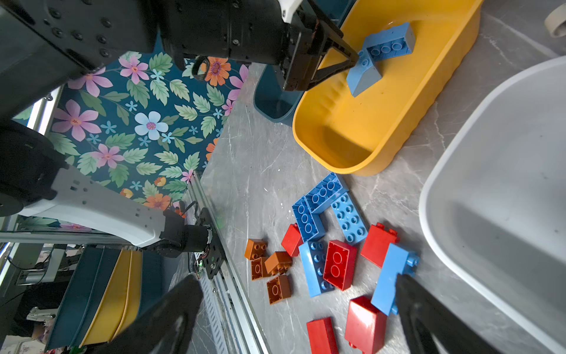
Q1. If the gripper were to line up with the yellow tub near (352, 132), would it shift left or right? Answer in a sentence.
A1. To center on the yellow tub near (352, 132), the arm must translate right.

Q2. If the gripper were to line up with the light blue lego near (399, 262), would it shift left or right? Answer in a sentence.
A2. To center on the light blue lego near (399, 262), the arm must translate right.

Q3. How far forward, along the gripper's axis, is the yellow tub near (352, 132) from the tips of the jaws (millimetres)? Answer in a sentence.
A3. To be level with the yellow tub near (352, 132), the gripper must still advance 243 millimetres.

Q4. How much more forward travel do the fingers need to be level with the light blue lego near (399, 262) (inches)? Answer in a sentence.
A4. Depth-wise, along the approach, the light blue lego near (399, 262) lies in front of the fingers by 3.2 inches.

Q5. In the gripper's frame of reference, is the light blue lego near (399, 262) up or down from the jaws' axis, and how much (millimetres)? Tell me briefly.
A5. You'd move 79 millimetres down.

